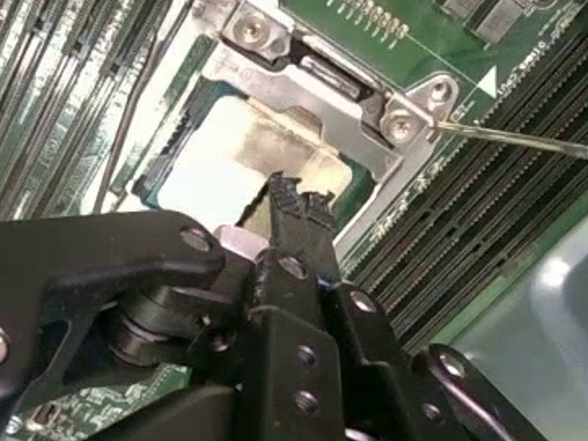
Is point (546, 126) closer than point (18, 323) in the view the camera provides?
No

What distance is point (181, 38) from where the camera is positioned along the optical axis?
0.161 metres

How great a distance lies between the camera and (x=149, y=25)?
159mm

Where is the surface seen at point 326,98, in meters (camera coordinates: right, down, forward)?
(0.008, -0.031, 0.168)

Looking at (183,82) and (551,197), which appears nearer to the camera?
(183,82)

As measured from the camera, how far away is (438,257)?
0.663 ft

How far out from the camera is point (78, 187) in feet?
0.590

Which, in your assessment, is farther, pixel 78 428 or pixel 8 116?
pixel 78 428

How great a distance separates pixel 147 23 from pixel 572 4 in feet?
0.342

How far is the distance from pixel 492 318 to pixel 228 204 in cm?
9.5

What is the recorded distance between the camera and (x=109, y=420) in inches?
9.07

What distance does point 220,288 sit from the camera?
11.5cm

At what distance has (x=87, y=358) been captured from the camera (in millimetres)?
99

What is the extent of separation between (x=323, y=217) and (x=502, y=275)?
7.8 cm

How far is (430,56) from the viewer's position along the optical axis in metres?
0.170

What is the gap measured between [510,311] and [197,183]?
10.7 cm

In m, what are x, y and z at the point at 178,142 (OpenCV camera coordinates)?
(-0.031, -0.021, 0.171)

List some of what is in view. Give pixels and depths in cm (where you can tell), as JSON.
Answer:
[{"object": "cpu", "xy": [220, 166], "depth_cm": 17.3}, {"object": "cover", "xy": [302, 69], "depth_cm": 16.4}, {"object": "lever", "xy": [562, 147]}]
